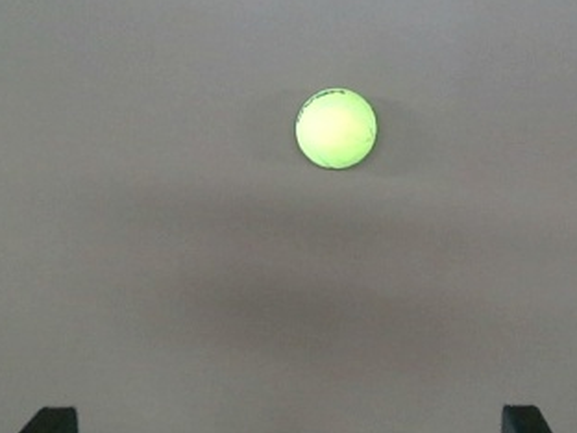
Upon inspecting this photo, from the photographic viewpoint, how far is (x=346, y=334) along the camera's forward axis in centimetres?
66.5

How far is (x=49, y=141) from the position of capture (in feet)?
2.096

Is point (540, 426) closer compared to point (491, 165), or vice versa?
point (540, 426)

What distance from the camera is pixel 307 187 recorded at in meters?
0.632

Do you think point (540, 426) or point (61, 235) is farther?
point (61, 235)

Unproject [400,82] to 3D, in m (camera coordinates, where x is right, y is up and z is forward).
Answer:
(0.096, 0.115, 0.602)

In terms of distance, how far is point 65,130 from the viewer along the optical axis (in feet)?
2.085

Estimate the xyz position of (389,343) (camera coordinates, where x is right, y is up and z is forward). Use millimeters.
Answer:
(93, -115, 663)

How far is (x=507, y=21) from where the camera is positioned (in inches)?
22.86

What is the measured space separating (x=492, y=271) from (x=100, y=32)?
0.401 metres

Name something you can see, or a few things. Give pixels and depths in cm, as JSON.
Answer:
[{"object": "ball", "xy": [335, 128], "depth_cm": 58.4}]

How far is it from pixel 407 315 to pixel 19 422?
0.378 meters

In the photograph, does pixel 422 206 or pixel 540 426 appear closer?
pixel 540 426

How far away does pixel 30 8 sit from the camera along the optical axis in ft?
2.003

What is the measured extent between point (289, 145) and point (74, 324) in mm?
259

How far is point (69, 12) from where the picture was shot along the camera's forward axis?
609 mm

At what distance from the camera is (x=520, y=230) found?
2.052 feet

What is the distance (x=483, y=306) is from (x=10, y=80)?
0.462 m
